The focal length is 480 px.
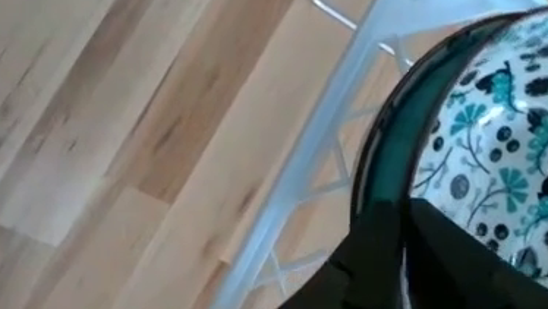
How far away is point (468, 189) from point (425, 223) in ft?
0.261

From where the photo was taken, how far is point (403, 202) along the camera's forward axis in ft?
0.327

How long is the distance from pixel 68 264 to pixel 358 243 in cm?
27.6

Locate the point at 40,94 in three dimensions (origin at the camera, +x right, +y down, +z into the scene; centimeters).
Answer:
(-13.0, -3.4, 29.6)

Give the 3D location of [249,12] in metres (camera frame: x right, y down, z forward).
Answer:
(-0.014, -0.091, 0.311)

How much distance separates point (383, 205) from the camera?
9.8 centimetres

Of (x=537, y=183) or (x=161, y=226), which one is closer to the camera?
(x=537, y=183)

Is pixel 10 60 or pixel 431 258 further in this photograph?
pixel 10 60

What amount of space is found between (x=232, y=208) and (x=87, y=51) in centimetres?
12.9

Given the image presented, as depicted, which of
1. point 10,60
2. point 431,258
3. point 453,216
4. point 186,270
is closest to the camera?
point 431,258

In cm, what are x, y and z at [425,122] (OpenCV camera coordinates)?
(3.4, -0.7, 10.4)

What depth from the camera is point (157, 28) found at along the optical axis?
302 mm

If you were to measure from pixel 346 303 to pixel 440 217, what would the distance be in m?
0.037

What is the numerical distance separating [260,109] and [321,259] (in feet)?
0.385

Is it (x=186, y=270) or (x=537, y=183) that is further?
(x=186, y=270)

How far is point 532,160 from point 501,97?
0.094 feet

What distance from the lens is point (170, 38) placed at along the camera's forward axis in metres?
0.304

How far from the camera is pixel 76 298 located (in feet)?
1.045

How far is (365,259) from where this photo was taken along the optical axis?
7.4cm

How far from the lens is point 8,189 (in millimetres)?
301

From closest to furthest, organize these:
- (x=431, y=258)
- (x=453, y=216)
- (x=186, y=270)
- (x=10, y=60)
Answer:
(x=431, y=258) < (x=453, y=216) < (x=10, y=60) < (x=186, y=270)

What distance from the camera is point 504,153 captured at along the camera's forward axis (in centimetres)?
15.4

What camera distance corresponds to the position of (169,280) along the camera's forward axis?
0.329 metres
